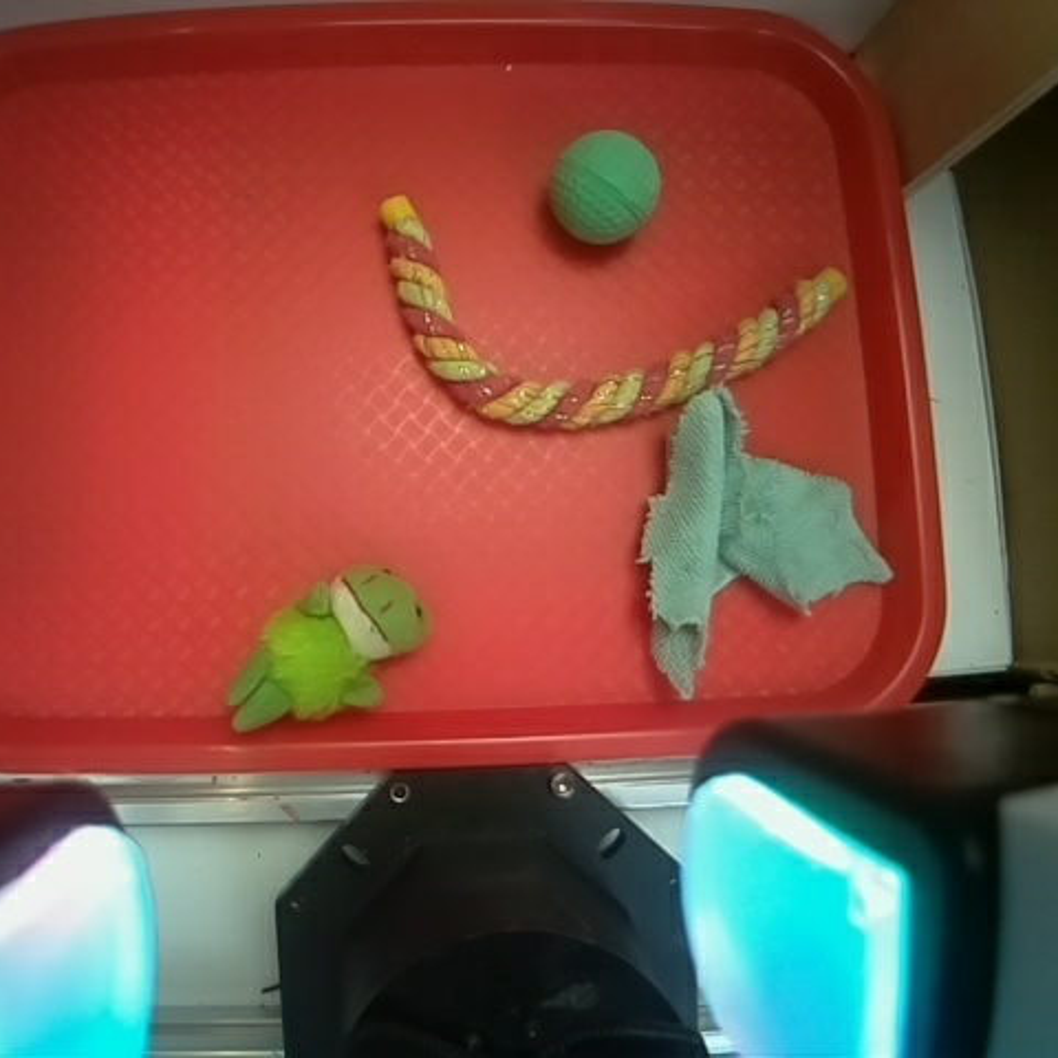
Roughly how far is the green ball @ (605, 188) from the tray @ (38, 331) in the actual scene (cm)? about 23 cm
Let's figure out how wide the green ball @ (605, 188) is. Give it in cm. about 4 cm
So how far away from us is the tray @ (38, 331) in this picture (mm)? about 283 mm
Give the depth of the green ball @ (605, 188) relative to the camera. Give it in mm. about 261 mm
